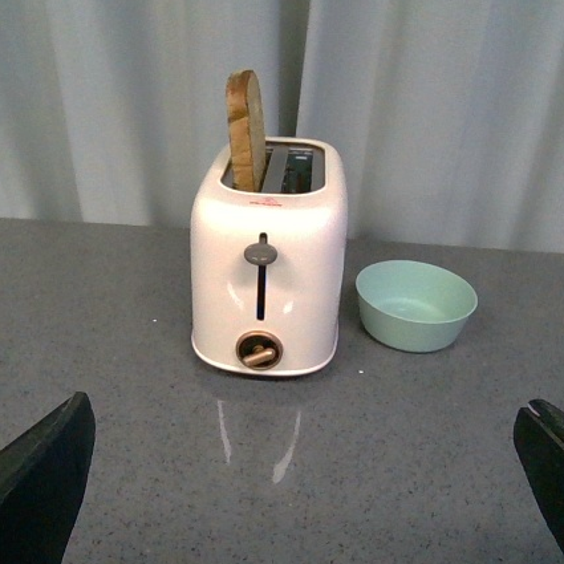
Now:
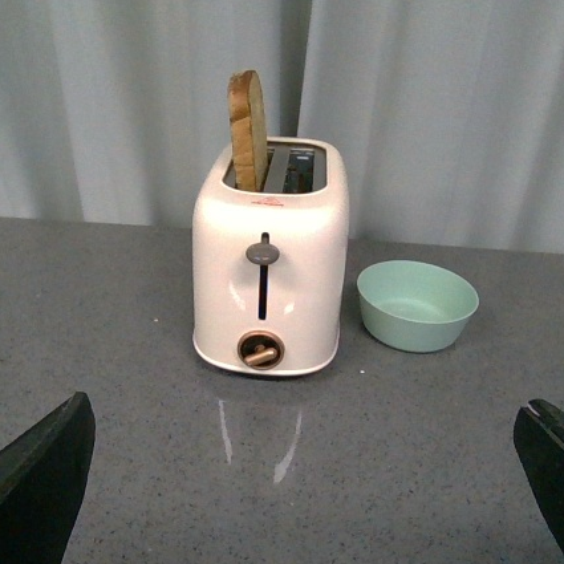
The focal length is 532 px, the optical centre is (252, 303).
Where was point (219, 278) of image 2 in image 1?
[217, 278]
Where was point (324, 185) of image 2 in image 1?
[322, 185]
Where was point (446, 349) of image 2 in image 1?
[445, 349]
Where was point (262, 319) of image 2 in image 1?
[260, 319]
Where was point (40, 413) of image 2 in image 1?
[38, 414]
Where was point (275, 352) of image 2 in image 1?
[273, 352]
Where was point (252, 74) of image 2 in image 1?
[250, 74]
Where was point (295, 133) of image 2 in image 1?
[293, 133]
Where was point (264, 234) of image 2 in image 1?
[262, 234]
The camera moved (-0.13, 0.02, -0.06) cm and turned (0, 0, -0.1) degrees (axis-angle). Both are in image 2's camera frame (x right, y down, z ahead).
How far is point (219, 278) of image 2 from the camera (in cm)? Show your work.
In image 1: (217, 278)
Lens distortion: small
Corrected for the turn = (217, 278) rotated by (0, 0, 0.1) degrees = (217, 278)
Shift in x = 217 - 219 = -2 px, too small to triangulate
Depth ≈ 42.0 cm
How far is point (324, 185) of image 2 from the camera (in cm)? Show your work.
In image 1: (322, 185)
Lens distortion: small
Corrected for the turn = (322, 185) rotated by (0, 0, 0.1) degrees = (322, 185)
Shift in x = 322 - 324 = -2 px, too small to triangulate
Depth ≈ 44.8 cm
